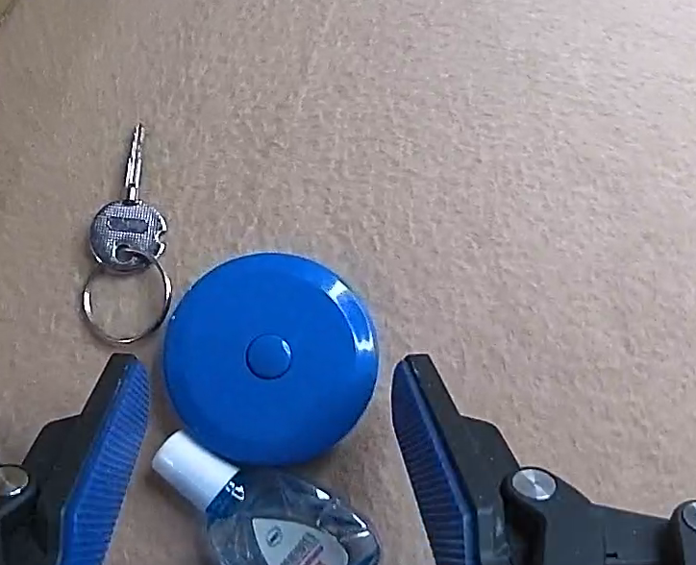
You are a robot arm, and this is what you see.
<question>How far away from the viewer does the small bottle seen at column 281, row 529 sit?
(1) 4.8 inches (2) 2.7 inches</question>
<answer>1</answer>
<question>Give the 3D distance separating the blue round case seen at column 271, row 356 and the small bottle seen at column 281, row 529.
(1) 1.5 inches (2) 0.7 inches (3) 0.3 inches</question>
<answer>1</answer>
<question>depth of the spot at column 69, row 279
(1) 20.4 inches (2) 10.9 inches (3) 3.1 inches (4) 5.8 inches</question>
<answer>4</answer>
